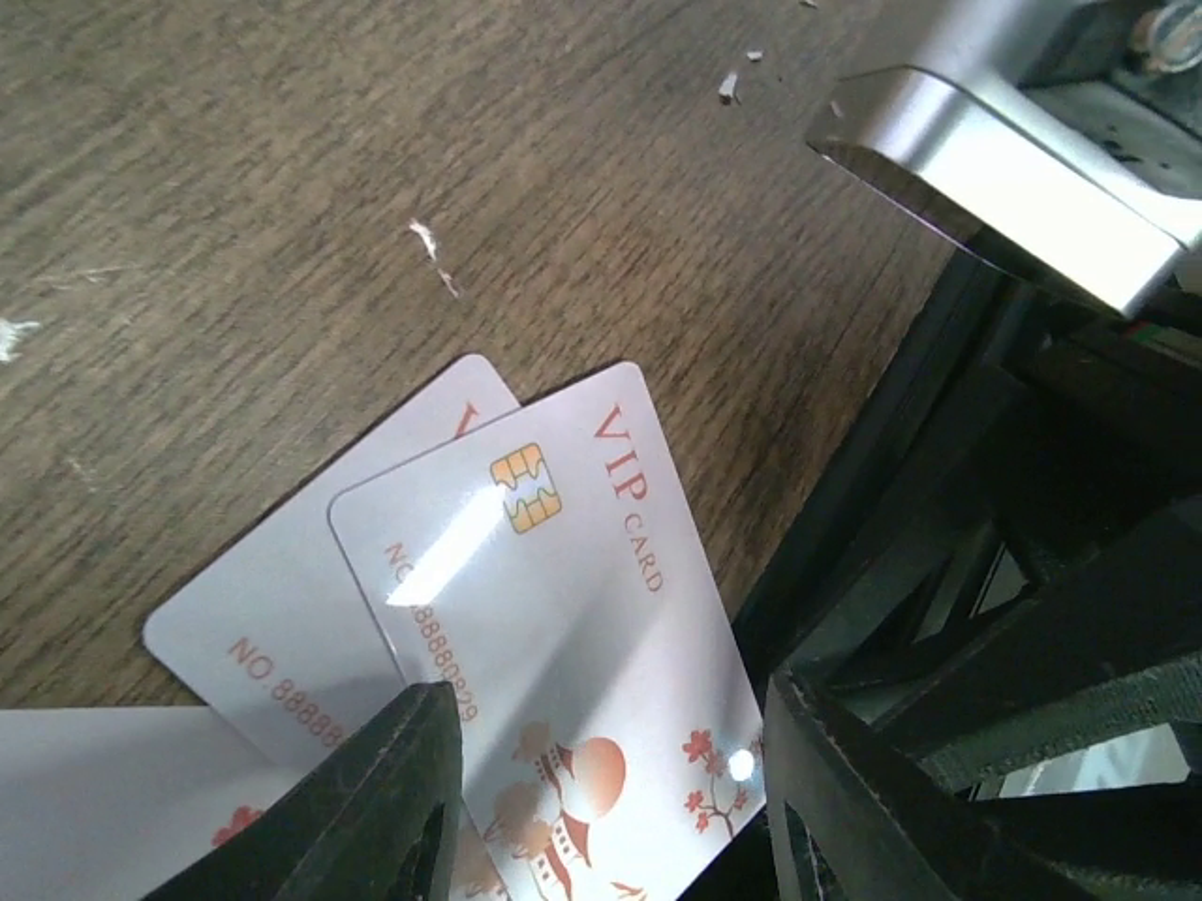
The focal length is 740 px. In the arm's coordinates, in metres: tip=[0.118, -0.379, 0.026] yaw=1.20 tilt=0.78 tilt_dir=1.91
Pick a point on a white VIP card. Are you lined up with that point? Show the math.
White VIP card: at (528, 558)
Where the gripper would land, going straight down: (540, 694)
Error right in the image ≈ -0.003 m
Error up in the image ≈ 0.020 m
Image right, in the arm's axes = (cos(yaw), sin(yaw)) = (cos(1.20), sin(1.20)) = (0.362, 0.932)
Image up, in the arm's axes = (-sin(yaw), cos(yaw)) = (-0.932, 0.362)
Move = error right × image right + error up × image up = -0.003 × (0.362, 0.932) + 0.020 × (-0.932, 0.362) = (-0.020, 0.004) m
Goal = tip + move = (0.118, -0.379) + (-0.020, 0.004) = (0.098, -0.375) m
Length of the move = √((-0.020)² + 0.004²) = 0.02040 m
Lined up (within 0.02 m)? 0.02040 ≥ 0.02, so no
